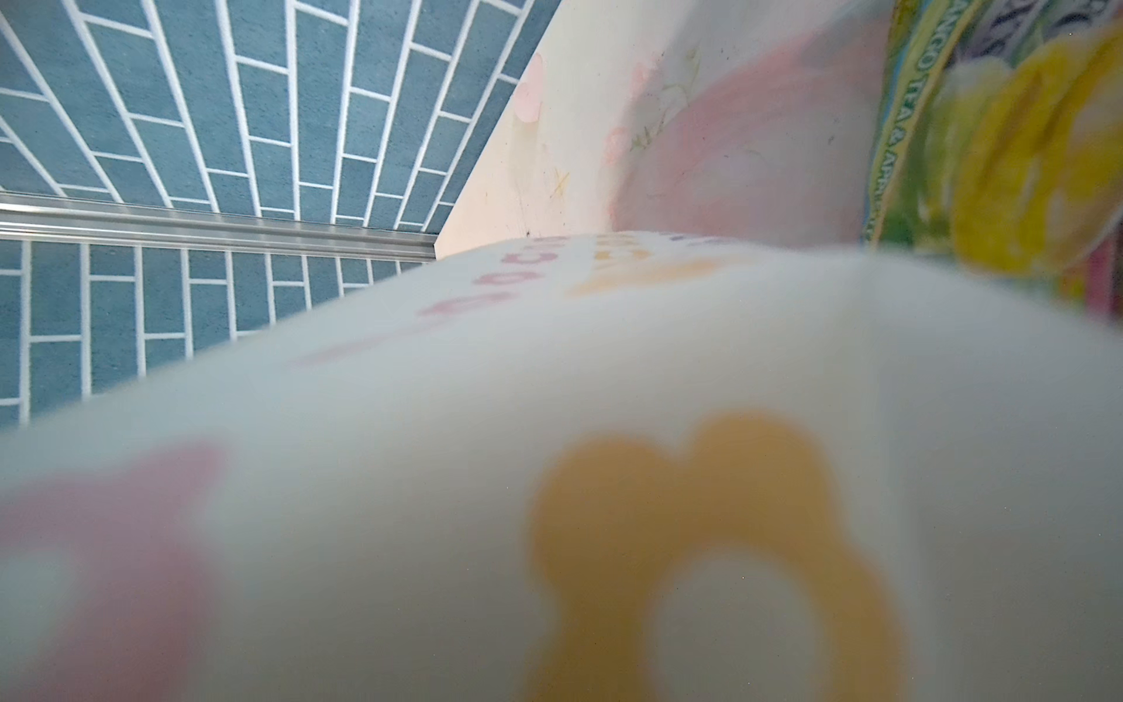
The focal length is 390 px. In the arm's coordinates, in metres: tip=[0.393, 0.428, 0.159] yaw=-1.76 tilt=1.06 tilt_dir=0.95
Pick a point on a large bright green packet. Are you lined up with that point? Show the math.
Large bright green packet: at (996, 169)
Where the gripper would land if lowered vertically: (844, 476)
Gap right in the image ≈ 0.046 m
Gap up in the image ≈ 0.097 m
Image right, in the arm's axes = (cos(yaw), sin(yaw)) = (cos(-1.76), sin(-1.76)) = (-0.188, -0.982)
Image up, in the arm's axes = (-sin(yaw), cos(yaw)) = (0.982, -0.188)
Move = gap right * image right + gap up * image up = 0.046 * (-0.188, -0.982) + 0.097 * (0.982, -0.188) = (0.087, -0.063) m
Goal = tip + move = (0.393, 0.428) + (0.087, -0.063) = (0.480, 0.365) m
Distance to move = sqrt(0.087^2 + (-0.063)^2) = 0.107 m
Lined up (within 0.02 m)? 0.107 >= 0.02, so no
